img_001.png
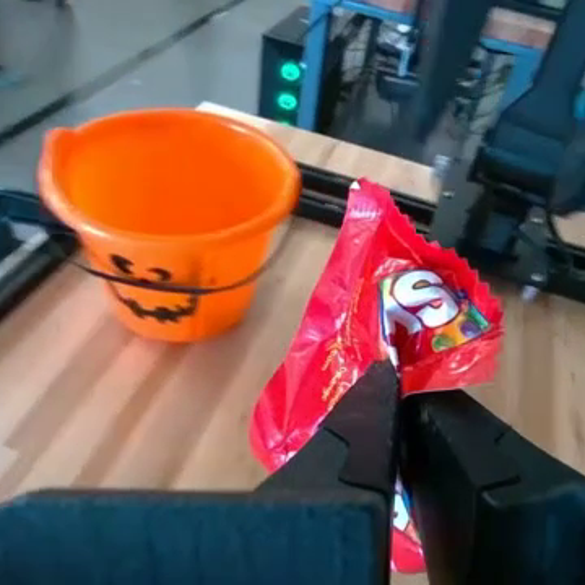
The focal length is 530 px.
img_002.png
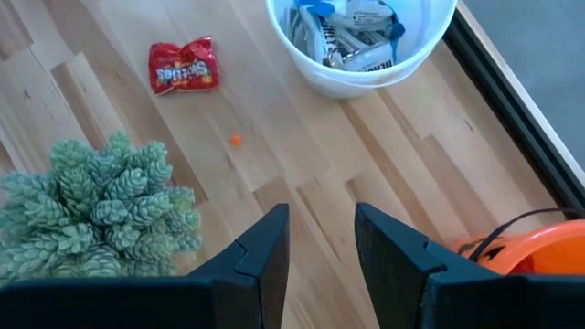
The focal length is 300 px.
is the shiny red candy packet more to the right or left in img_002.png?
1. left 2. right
1.
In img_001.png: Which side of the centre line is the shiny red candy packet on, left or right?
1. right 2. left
1.
